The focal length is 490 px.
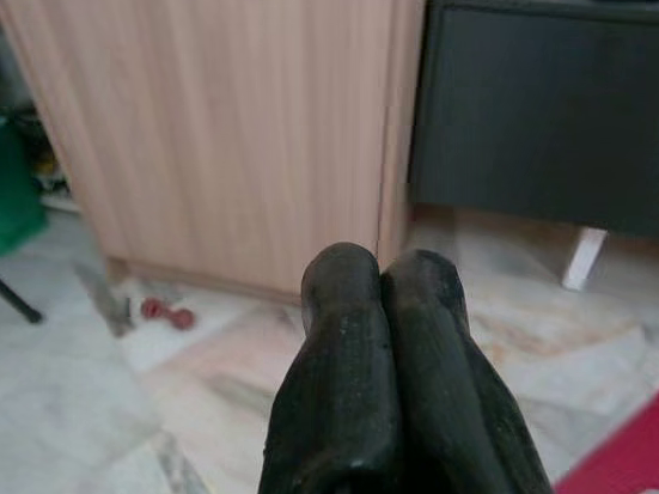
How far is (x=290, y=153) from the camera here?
71.8 cm

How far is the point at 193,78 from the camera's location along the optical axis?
2.246ft

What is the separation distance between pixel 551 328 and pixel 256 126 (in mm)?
693

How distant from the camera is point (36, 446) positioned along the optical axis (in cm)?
76.4

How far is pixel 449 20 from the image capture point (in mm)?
704

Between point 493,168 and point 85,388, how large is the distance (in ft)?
2.64

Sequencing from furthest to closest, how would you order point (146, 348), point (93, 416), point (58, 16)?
point (146, 348), point (93, 416), point (58, 16)

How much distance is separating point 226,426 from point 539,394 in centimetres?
54.3

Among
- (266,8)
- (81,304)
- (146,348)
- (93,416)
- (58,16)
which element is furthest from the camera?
(81,304)

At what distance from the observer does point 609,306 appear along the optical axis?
1007mm

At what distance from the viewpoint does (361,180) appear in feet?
2.33

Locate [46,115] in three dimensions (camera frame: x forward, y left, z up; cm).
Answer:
(79.9, 46.1, 21.3)

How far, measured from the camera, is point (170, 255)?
3.056ft

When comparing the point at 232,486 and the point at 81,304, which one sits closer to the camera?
the point at 232,486

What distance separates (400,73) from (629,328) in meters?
0.73

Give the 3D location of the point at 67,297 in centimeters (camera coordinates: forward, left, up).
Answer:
(101.4, 54.5, -10.5)

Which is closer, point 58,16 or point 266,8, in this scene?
point 266,8

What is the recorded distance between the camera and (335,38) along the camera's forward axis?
0.59m

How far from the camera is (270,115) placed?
68.7cm

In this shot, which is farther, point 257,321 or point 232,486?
point 257,321

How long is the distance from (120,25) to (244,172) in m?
0.26

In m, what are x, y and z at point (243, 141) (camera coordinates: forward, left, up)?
(0.727, 0.129, 0.156)

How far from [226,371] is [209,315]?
0.482ft
